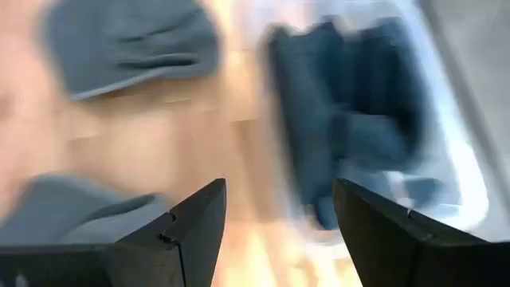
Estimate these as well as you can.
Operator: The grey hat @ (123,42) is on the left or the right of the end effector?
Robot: Left
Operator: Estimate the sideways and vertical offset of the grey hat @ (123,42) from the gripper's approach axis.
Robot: Left 20.4 centimeters / up 6.3 centimeters
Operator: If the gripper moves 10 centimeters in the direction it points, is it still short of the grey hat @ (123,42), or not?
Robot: Yep
